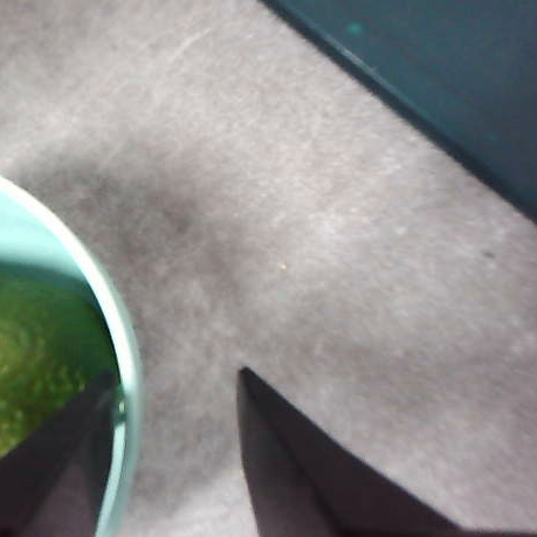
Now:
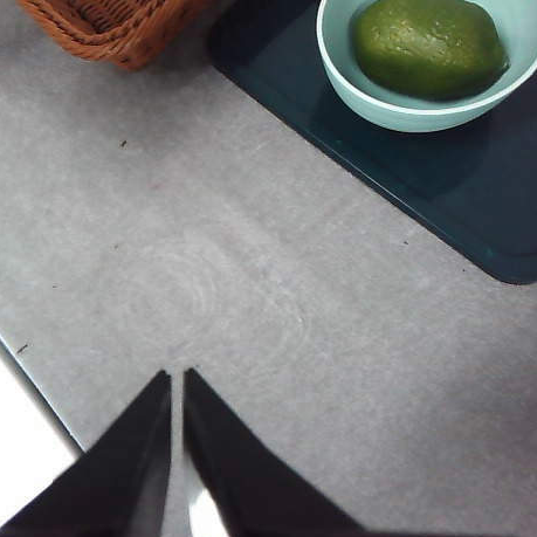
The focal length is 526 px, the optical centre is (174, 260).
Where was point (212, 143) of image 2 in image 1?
[93, 35]
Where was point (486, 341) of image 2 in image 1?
out of view
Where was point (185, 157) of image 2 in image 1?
[41, 68]
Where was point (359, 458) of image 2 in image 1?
out of view
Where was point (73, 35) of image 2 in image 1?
out of view
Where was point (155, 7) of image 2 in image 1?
out of view
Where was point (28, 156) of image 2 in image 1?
out of view
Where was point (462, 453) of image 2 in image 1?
out of view
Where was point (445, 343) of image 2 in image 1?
out of view
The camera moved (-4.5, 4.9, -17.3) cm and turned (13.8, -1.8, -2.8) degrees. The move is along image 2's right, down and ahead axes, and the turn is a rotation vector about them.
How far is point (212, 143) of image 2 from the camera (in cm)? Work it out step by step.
In image 1: (93, 35)
Lens distortion: small
With the camera's turn undone = (93, 35) rotated by (-13.8, 1.8, 2.8) degrees = (122, 171)
Shift in x = 122 - 212 = -90 px
Pixels from centre = 122 - 174 = -52 px
Depth = (focal length · move right - pixels from centre · move ahead) / shift = (526 · (-4.5) - (-52) · (-17.3)) / (-90) = (-2367 - 899.6) / (-90) = -3266.6 / (-90) = 36.3 cm
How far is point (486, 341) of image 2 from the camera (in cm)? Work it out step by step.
In image 1: out of view, so can't triangulate
Depth ≈ 29.1 cm
